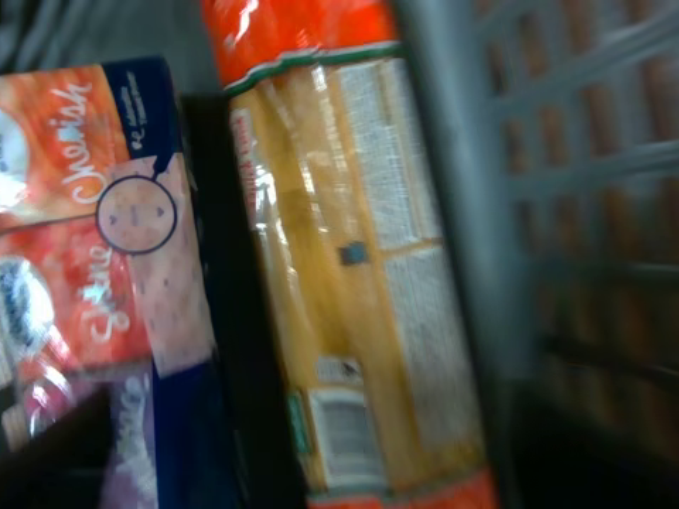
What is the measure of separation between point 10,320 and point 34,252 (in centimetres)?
2.5

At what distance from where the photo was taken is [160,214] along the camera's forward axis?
160 mm

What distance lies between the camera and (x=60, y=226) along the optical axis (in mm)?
153

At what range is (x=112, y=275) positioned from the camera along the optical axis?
0.157 metres

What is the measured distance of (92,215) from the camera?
0.511ft

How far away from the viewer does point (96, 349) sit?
0.508ft

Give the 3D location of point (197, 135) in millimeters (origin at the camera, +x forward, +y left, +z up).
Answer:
(195, 62, 52)

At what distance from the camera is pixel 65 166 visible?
0.503ft

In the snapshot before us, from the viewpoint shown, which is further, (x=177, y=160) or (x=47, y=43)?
(x=47, y=43)

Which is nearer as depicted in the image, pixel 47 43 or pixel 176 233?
pixel 176 233

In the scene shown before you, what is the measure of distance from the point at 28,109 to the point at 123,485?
0.133 m

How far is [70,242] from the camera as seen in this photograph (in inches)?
6.07

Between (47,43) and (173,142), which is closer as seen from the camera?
(173,142)

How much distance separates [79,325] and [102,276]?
1.9 cm

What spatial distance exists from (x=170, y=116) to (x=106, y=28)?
0.073 metres

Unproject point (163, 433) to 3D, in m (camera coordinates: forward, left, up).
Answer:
(0.158, 0.062, -0.063)

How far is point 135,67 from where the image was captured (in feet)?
0.521

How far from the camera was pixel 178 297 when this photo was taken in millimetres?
160

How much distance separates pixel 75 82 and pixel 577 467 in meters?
0.181

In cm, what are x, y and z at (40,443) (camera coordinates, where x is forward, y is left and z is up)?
(8.4, 5.7, -3.6)

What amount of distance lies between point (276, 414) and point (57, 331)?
0.304 feet
